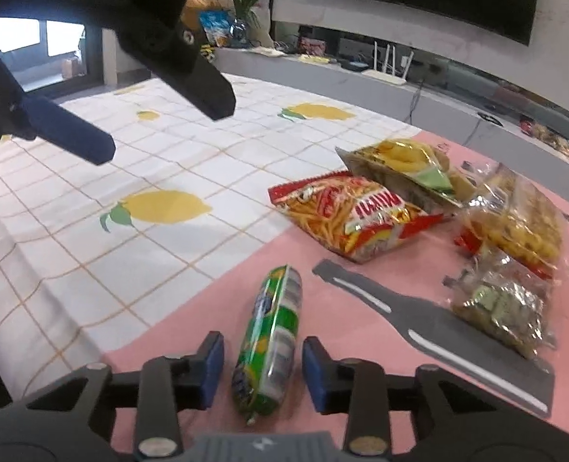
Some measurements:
From where the picture was taken, the spot at pixel (400,76) is about 59in away.
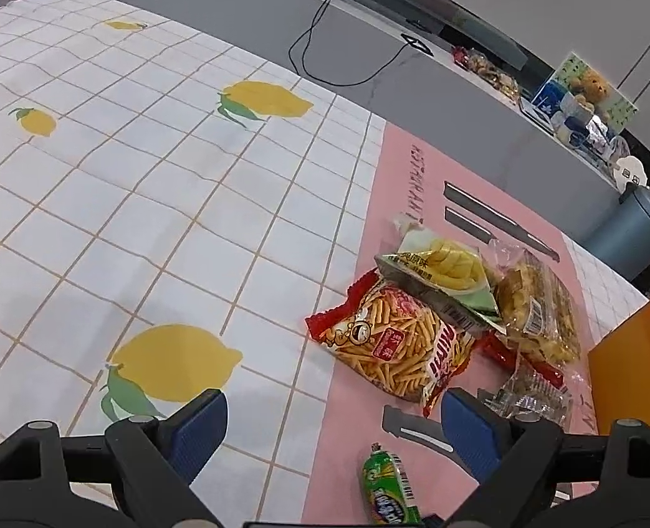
From where the picture was taken, the spot at pixel (312,70) is about 56in away.
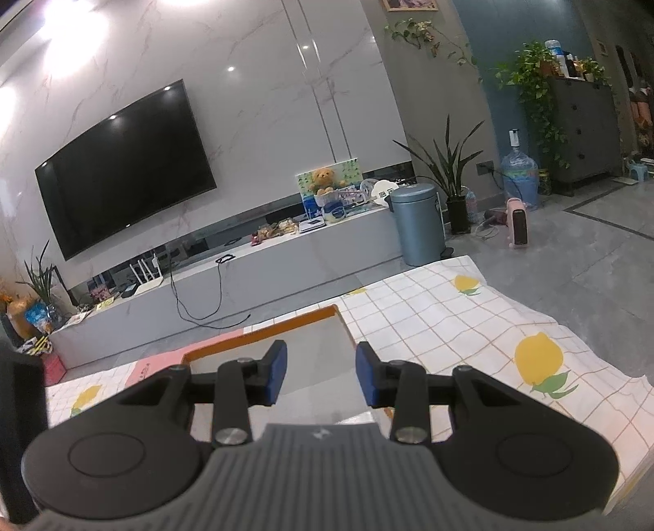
From where the picture was taken, the spot at pixel (194,217) is about 64in away.
